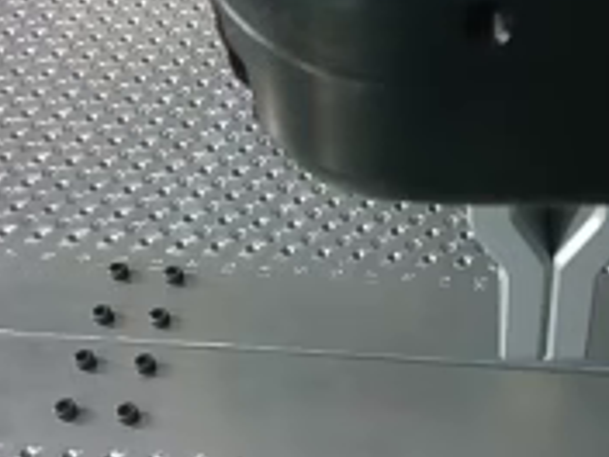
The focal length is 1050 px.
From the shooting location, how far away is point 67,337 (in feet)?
1.872

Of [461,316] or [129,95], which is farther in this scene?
[129,95]

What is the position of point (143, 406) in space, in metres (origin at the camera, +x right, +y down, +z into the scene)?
(-0.079, 0.089, 0.535)

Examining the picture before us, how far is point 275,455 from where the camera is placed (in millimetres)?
507

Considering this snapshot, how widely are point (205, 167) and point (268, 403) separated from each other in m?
0.179

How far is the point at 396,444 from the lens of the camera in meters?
0.504

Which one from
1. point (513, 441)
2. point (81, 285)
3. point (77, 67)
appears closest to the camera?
point (513, 441)

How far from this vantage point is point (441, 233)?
597mm

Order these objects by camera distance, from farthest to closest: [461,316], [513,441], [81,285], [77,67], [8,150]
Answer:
[77,67], [8,150], [81,285], [461,316], [513,441]

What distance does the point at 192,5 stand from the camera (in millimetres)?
767

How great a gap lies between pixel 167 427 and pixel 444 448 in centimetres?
13.5

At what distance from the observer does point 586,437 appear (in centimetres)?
49.5

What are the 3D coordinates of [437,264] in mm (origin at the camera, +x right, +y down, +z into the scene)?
(74, 20, 581)

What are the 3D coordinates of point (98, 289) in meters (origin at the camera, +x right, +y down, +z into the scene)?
(-0.110, 0.033, 0.591)

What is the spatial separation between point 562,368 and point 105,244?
0.265 meters

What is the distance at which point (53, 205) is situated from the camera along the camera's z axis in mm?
639

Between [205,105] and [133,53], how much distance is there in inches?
2.97

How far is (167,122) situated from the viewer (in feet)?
2.235

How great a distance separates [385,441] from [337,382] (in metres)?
0.044

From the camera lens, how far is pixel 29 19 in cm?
76.7

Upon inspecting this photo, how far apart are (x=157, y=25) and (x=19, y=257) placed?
21.6cm

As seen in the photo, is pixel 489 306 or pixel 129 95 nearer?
pixel 489 306

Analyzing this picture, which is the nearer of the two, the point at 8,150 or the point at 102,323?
the point at 102,323
